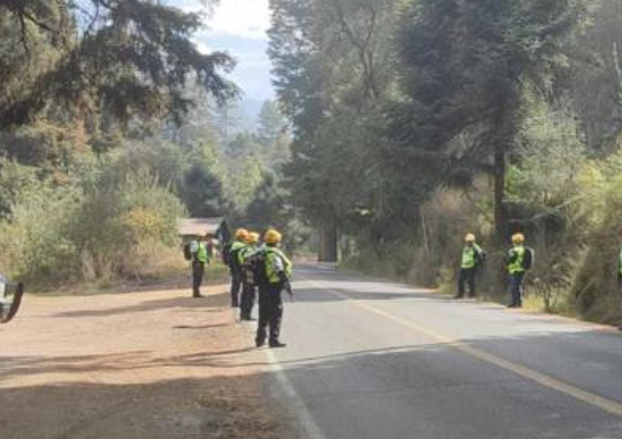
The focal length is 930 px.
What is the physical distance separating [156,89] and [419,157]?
2205 centimetres

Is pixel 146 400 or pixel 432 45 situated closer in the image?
pixel 146 400

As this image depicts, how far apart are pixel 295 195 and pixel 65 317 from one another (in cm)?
4806

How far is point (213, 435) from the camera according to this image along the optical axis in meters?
8.08

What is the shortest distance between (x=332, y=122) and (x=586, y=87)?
17795mm

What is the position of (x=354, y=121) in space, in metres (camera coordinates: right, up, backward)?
(2.67, 6.01, -56.93)

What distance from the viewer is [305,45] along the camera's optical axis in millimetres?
77472

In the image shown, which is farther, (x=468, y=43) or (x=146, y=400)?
(x=468, y=43)

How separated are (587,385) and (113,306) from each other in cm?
1831

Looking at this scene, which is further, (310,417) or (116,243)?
(116,243)

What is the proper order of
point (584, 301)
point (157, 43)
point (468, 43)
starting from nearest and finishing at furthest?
point (157, 43) < point (584, 301) < point (468, 43)

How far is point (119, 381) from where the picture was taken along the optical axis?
11.4m

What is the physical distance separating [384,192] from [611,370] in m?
35.4

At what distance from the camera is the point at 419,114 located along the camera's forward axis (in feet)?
112

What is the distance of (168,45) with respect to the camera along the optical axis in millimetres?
12477

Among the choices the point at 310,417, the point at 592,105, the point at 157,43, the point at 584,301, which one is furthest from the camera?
the point at 592,105

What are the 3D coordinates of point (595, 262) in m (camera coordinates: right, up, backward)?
(6.80, -1.02, -22.03)

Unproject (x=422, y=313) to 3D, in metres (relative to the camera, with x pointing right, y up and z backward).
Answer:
(2.45, -2.05, -20.19)

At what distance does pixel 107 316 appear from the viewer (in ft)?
73.5

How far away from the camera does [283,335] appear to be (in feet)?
52.1

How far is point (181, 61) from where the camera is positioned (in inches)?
494

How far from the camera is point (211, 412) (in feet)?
29.8

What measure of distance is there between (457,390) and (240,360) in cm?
429
